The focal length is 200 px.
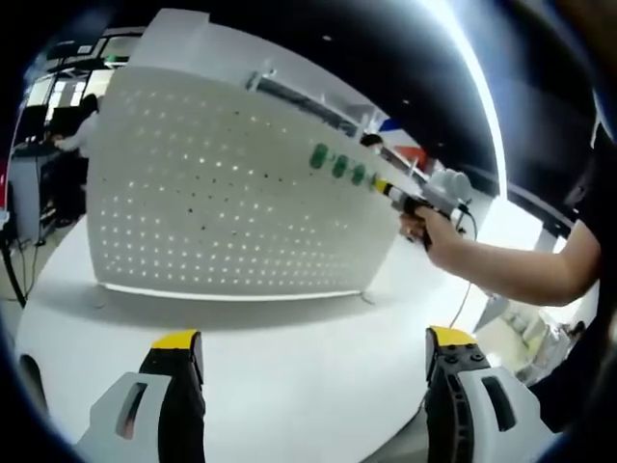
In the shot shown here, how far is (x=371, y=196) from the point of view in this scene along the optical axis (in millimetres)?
438

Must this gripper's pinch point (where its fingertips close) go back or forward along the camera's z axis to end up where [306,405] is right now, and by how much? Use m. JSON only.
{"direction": "forward", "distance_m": 0.107}

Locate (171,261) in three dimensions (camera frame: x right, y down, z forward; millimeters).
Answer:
(-237, 44, 286)

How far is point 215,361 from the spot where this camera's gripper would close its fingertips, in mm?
236

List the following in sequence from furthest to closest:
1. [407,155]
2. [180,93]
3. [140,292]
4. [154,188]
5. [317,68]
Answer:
[407,155]
[317,68]
[140,292]
[154,188]
[180,93]

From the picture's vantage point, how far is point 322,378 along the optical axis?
290mm

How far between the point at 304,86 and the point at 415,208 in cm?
293.7

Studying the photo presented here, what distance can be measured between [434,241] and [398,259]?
0.910 m

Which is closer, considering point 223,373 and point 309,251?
point 223,373

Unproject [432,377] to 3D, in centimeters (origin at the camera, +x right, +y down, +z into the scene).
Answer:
(5.5, 6.4, 6.4)

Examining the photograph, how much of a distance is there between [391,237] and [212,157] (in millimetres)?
498

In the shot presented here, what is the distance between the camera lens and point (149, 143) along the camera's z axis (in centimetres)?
19.1

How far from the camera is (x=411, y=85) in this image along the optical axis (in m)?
2.138

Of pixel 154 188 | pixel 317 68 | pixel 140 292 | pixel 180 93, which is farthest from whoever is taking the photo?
pixel 317 68

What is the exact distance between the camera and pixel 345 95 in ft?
8.857

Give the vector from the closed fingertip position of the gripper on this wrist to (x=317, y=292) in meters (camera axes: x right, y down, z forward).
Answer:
(0.018, 0.094, 0.386)

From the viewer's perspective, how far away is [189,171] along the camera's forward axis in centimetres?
24.1

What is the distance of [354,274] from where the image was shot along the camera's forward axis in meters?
0.550

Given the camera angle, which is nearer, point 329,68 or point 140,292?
point 140,292

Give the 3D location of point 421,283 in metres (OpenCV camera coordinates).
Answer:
(0.555, 0.237, 0.912)

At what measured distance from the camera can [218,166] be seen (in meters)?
0.260

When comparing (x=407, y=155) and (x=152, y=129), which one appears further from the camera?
(x=407, y=155)

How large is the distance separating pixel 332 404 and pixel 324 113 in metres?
2.969

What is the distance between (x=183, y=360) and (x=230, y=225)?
269 millimetres

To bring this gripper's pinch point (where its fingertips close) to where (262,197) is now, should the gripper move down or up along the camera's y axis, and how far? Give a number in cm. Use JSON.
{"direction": "up", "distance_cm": 11.3}

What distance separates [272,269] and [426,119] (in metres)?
3.905

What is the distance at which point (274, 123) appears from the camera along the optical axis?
26.8cm
